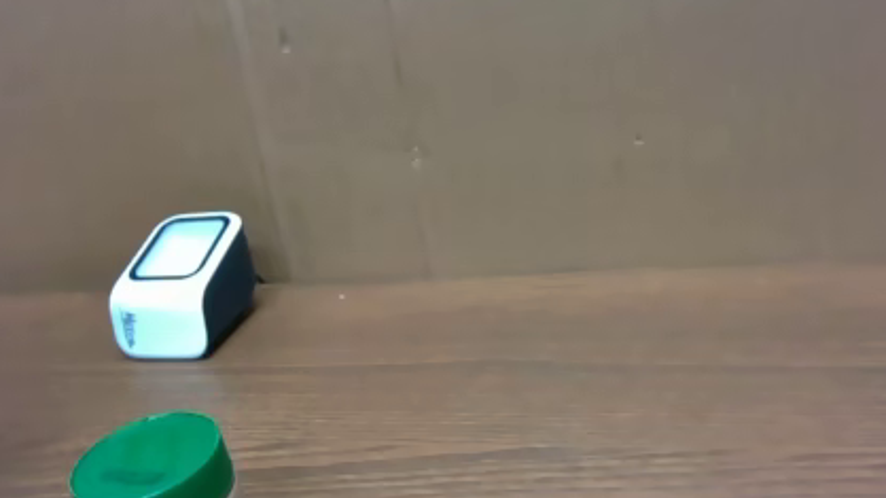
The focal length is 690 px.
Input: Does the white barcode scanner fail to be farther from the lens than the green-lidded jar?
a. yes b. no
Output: b.
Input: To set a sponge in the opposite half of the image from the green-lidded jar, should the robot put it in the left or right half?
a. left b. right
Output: b.
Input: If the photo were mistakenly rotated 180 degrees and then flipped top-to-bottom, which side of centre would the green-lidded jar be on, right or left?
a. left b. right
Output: b.
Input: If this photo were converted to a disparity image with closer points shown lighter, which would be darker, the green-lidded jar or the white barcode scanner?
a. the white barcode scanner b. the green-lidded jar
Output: a.
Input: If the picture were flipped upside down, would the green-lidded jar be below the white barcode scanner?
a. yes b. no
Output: b.
